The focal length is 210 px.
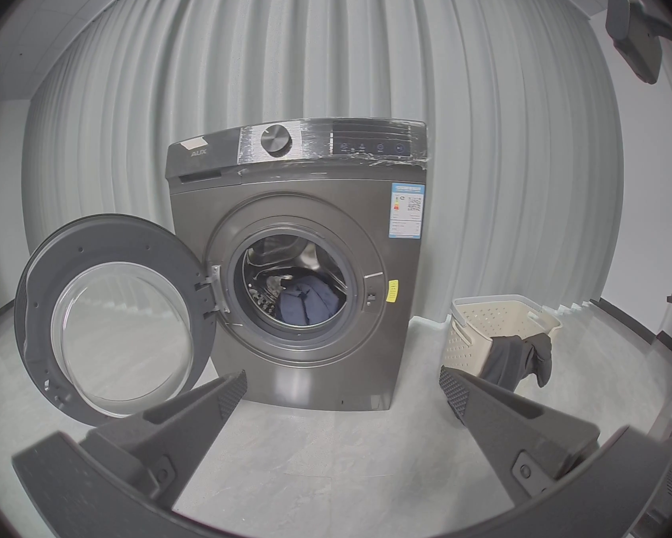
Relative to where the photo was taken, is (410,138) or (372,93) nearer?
(410,138)

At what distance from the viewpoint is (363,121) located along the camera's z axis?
1.130 feet

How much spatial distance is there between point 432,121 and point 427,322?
3.522 ft

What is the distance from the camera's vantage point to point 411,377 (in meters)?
0.770

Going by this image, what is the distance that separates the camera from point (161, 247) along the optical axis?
339mm

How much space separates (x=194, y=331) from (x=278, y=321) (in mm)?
241

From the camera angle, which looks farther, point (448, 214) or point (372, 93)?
point (448, 214)

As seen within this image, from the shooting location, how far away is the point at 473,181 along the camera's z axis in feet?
2.903

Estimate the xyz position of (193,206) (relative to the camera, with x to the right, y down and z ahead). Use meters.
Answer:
(-0.334, -0.147, 0.416)

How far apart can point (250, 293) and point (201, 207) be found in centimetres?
27.5

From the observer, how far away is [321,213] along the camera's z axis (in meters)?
0.416

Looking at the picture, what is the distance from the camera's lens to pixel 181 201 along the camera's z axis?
1.357 ft

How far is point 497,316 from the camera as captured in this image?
27.68 inches

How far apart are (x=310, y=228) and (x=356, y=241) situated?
0.099 m

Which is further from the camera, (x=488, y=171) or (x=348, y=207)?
(x=488, y=171)

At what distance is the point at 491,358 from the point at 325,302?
53.6 centimetres

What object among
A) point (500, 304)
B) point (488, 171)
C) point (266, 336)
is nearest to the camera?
point (266, 336)

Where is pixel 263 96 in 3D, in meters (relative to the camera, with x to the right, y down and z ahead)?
(-0.344, -0.812, 0.765)

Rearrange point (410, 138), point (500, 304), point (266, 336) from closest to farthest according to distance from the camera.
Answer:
1. point (410, 138)
2. point (266, 336)
3. point (500, 304)

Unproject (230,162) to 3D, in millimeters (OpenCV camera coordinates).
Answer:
(-218, -219, 370)

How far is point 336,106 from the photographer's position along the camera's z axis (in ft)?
2.484

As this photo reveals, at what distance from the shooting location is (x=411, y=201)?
387mm

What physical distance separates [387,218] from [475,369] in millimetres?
516
